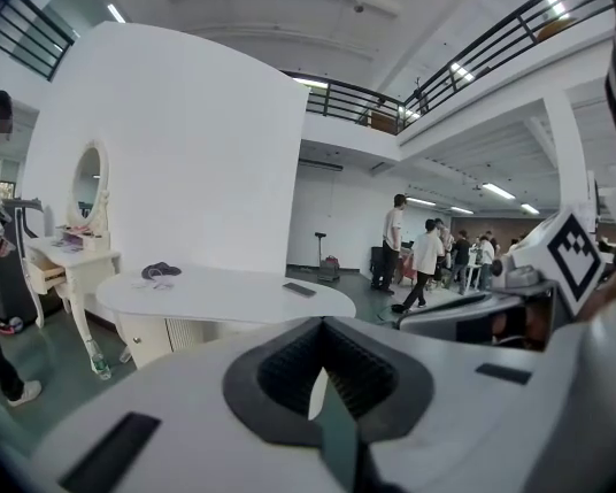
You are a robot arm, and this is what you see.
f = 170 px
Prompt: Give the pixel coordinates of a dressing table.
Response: (225,293)

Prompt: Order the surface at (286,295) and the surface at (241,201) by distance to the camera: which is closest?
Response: The surface at (286,295) is the nearer one.

